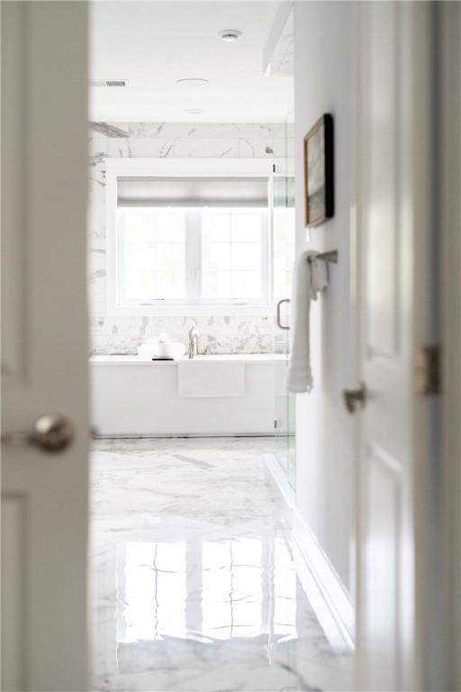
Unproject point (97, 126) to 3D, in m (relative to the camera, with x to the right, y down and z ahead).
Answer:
(-1.20, -1.98, 7.00)

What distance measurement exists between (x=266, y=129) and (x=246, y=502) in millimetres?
3984

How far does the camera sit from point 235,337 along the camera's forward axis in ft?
23.3

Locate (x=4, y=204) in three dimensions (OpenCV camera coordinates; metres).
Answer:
(-0.40, -0.25, 1.36)

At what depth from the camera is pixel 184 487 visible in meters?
4.73

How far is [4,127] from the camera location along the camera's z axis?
1.35 m

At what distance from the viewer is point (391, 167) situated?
1.54 meters

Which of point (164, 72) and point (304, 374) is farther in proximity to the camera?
point (164, 72)

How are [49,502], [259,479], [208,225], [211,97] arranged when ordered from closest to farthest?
1. [49,502]
2. [259,479]
3. [211,97]
4. [208,225]

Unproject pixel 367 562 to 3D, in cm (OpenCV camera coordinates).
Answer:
(31, 49, 176)

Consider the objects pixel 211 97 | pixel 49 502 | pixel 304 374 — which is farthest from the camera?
pixel 211 97

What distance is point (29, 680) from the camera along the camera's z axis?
1.39 m

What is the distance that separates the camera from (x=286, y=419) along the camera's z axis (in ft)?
14.6

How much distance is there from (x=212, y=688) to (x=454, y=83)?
170cm

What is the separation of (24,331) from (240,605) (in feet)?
5.82

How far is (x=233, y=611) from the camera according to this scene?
2.75 m

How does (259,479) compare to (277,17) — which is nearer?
(277,17)

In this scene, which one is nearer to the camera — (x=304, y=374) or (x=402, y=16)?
(x=402, y=16)

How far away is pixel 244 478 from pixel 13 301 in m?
3.74

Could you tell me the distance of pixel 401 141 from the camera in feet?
4.84

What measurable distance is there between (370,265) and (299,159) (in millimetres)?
2070

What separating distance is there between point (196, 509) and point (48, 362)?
296cm

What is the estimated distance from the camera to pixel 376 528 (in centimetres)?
169
